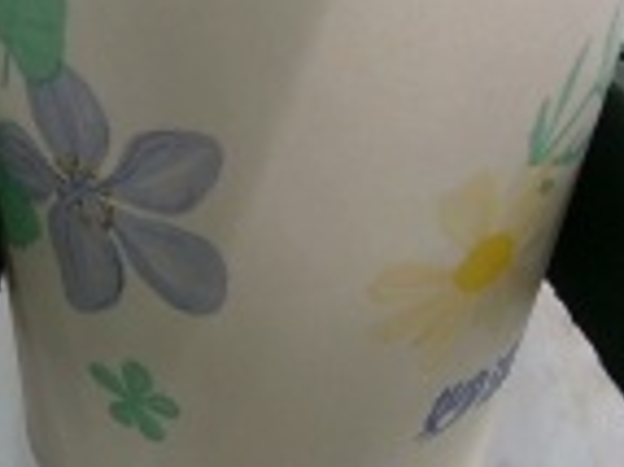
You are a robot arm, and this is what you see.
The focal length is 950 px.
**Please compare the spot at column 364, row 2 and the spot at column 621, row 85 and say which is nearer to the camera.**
The spot at column 364, row 2.

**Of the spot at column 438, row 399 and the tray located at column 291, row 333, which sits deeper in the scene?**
I can't find the tray in this picture.

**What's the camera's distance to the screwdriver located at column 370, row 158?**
I can't spot any screwdriver.

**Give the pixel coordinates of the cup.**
column 316, row 67

